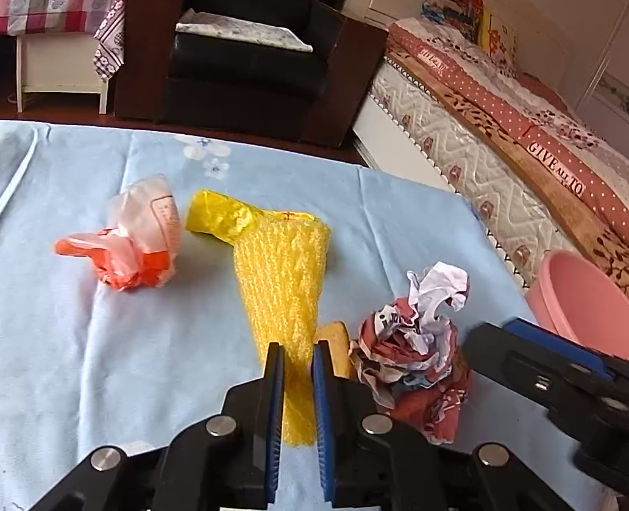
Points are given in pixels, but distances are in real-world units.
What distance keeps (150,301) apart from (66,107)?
1.418 metres

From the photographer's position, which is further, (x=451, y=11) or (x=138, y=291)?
(x=451, y=11)

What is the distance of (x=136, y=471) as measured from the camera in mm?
68

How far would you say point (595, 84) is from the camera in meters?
2.278

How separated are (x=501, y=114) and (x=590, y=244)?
45.1cm

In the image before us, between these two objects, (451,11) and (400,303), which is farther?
(451,11)

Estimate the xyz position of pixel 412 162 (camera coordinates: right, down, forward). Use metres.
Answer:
(0.313, -0.296, 1.146)

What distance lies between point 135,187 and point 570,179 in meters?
0.844

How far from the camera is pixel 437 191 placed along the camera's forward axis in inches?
15.33

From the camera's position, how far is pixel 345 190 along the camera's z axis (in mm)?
344

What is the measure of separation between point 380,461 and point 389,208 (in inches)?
11.83

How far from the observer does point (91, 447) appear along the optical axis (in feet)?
0.437

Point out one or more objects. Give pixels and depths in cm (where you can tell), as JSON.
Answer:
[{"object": "bedspread", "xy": [556, 166], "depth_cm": 71.9}, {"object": "orange-and-white plastic bag", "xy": [135, 242], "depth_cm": 18.3}, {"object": "yellow foam net", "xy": [283, 285]}, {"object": "crumpled yellow bag", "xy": [220, 215], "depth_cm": 23.4}]

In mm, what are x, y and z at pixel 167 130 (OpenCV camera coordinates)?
(-530, -457, 1237)

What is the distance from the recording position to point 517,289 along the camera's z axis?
32.2cm

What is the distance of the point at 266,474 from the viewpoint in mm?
69

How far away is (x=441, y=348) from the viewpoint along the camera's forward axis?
177 mm

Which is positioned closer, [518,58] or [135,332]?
[135,332]
